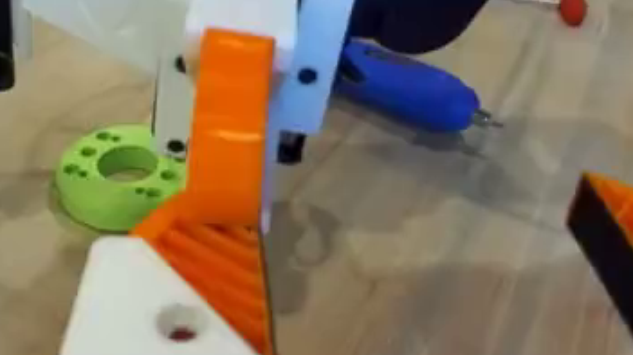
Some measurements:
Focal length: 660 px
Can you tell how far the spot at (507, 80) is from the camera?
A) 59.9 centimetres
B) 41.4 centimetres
A) 59.9 centimetres

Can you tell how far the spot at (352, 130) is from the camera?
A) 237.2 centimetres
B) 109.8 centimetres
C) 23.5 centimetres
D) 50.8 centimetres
D) 50.8 centimetres

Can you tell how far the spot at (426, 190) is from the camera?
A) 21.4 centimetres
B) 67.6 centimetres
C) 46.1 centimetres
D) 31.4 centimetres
C) 46.1 centimetres

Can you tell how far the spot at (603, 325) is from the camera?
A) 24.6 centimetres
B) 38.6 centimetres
B) 38.6 centimetres

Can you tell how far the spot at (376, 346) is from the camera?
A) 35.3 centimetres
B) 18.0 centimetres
A) 35.3 centimetres

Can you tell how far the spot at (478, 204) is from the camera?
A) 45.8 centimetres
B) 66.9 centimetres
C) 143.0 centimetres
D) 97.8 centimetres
A) 45.8 centimetres

